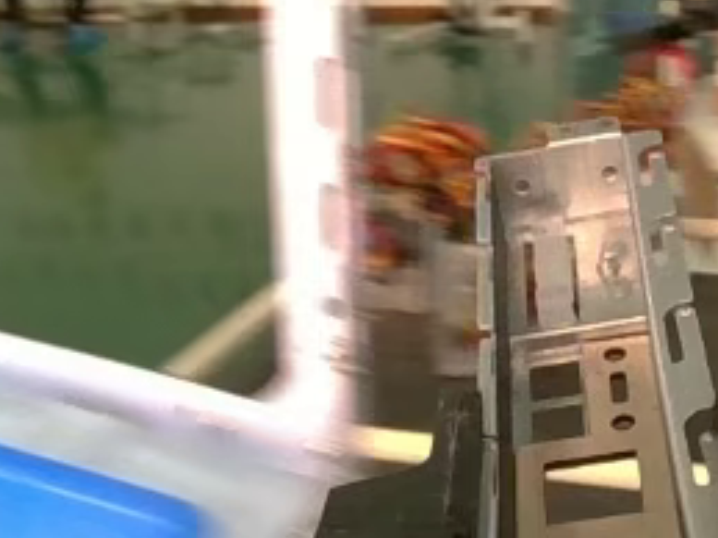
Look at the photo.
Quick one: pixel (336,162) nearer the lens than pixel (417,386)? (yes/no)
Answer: yes
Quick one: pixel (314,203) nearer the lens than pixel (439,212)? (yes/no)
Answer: yes
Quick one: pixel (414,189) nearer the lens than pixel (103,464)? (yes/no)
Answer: no
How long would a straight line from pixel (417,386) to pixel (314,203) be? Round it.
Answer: 78 cm
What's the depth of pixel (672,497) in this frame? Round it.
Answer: 15 cm
